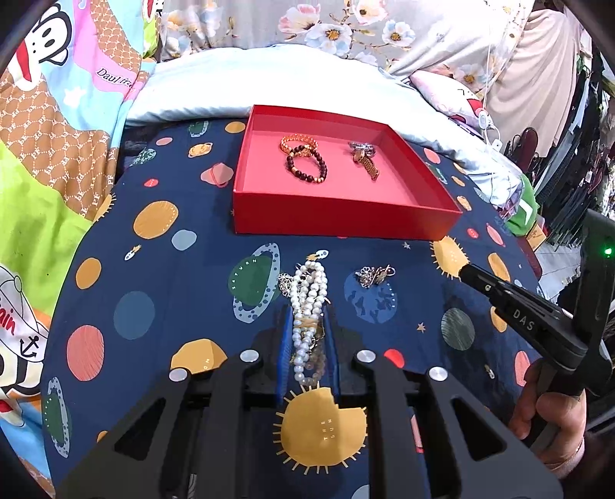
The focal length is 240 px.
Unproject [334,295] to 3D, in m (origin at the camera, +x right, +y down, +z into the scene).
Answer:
(0.023, 0.039, 0.196)

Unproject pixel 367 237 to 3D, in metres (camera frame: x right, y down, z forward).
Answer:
(0.062, -0.013, 0.239)

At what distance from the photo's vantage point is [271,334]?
9.5cm

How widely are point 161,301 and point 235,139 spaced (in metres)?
0.275

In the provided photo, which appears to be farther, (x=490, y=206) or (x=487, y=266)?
(x=490, y=206)

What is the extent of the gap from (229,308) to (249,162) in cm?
19.8

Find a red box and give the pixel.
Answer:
[346, 218]

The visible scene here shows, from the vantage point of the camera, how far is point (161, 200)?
0.739 ft

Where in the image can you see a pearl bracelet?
[306,307]

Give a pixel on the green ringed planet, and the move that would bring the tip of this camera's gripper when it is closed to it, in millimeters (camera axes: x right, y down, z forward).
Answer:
(252, 278), offset (-45, -11, 60)

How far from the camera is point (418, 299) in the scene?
0.209 m

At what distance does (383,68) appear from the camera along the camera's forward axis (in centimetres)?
90.9

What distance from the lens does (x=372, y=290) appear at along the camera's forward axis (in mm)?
206

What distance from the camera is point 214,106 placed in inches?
13.15

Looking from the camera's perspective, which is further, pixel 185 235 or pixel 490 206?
pixel 490 206

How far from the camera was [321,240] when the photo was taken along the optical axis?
0.745ft

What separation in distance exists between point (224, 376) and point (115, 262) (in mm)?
186

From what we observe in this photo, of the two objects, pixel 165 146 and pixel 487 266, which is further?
pixel 165 146

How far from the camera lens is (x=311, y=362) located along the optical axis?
0.114m

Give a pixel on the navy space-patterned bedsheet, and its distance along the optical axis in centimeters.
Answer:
(184,276), 17.7 centimeters

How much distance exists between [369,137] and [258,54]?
790mm
